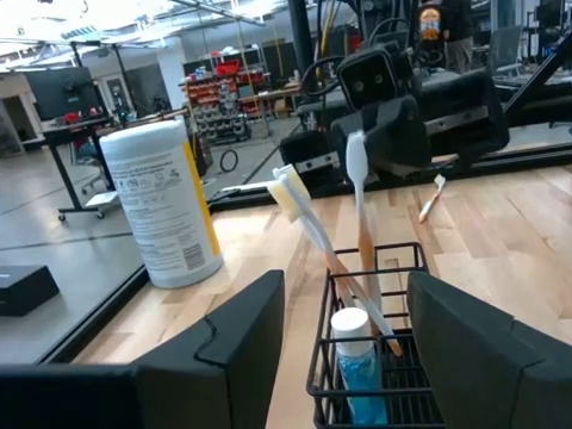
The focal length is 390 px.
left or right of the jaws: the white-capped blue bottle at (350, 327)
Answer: right
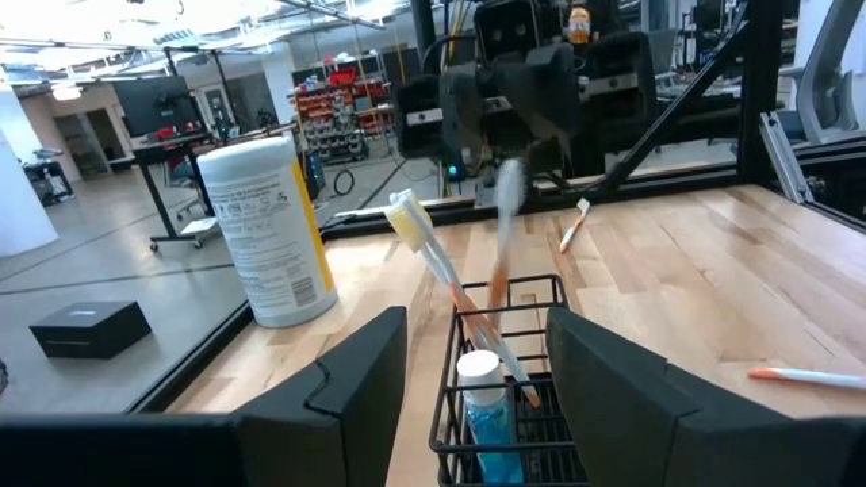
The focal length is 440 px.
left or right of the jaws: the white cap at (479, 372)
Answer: right
